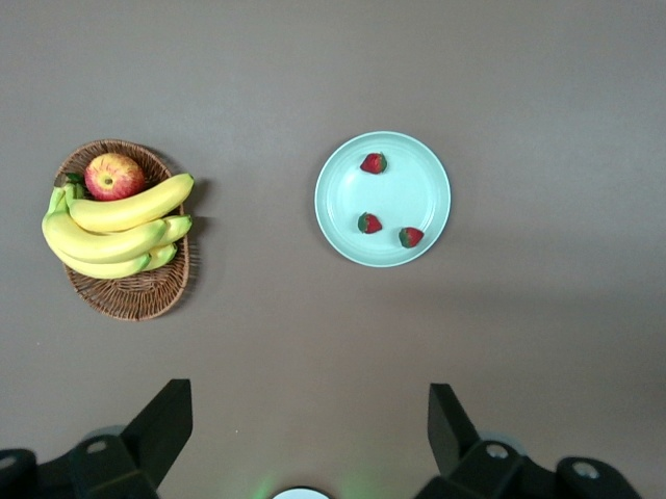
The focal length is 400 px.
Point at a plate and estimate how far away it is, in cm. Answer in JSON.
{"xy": [408, 194], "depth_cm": 60.9}
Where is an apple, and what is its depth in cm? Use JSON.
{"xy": [114, 177], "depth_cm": 55.7}
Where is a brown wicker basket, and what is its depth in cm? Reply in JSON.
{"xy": [147, 295], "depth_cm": 65.1}
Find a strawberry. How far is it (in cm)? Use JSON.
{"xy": [373, 163], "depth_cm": 58.1}
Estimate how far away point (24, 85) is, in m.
0.607
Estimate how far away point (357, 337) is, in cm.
66.1
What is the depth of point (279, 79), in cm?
59.1
